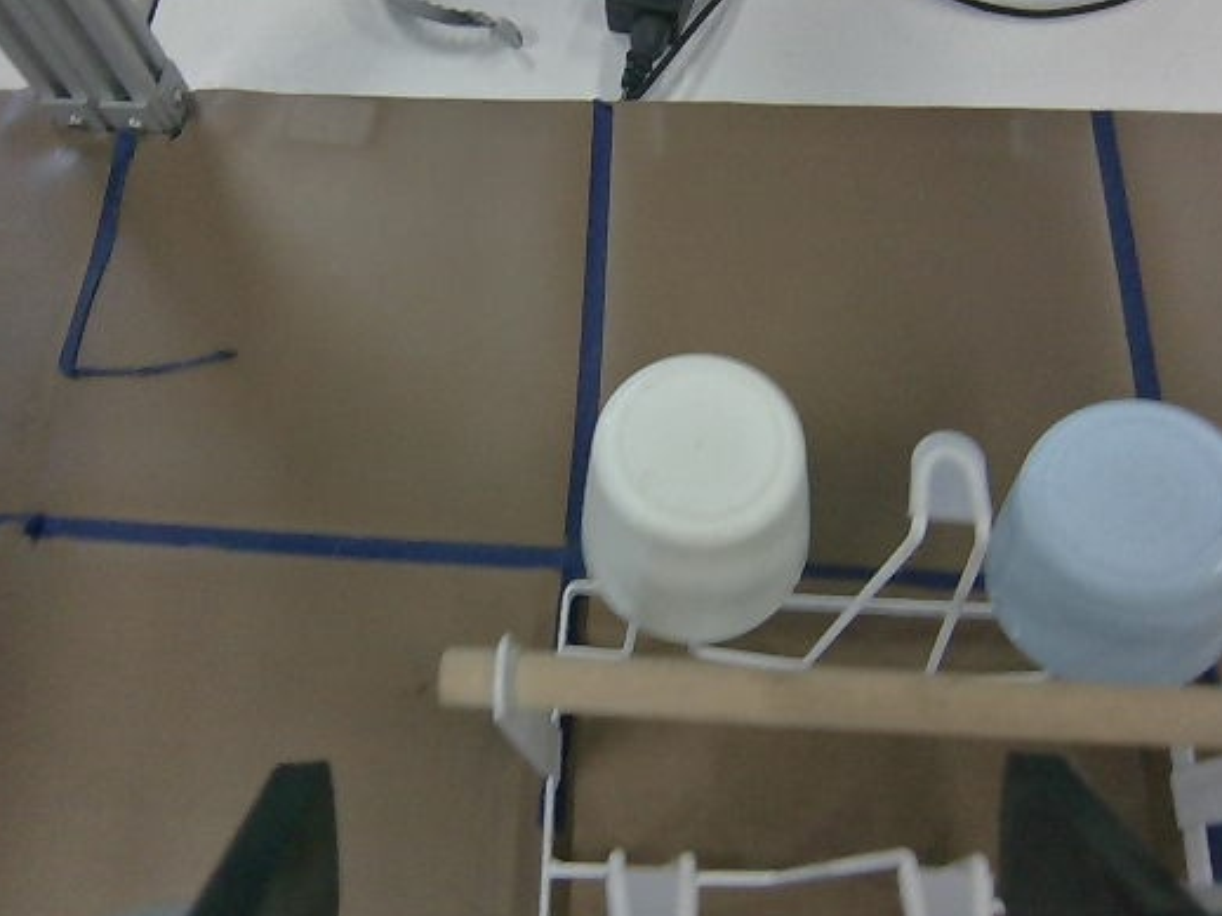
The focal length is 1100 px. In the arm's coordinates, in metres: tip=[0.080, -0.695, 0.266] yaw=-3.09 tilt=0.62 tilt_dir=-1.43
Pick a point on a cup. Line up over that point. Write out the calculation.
Cup: pixel (695, 507)
Going straight down, the gripper lands at: (669, 858)
Offset right in the picture ≈ 0.011 m
Offset up in the picture ≈ 0.085 m
Picture right, in the arm's axes = (cos(yaw), sin(yaw)) = (cos(-3.09), sin(-3.09)) = (-0.999, -0.052)
Picture up, in the arm's axes = (-sin(yaw), cos(yaw)) = (0.052, -0.999)
Move = offset right × picture right + offset up × picture up = 0.011 × (-0.999, -0.052) + 0.085 × (0.052, -0.999) = (-0.007, -0.085) m
Goal = tip + move = (0.080, -0.695) + (-0.007, -0.085) = (0.073, -0.780) m
Length of the move = √((-0.007)² + (-0.085)²) = 0.085 m
Lined up to begin with (within 0.02 m)? 0.085 ≥ 0.02, so no
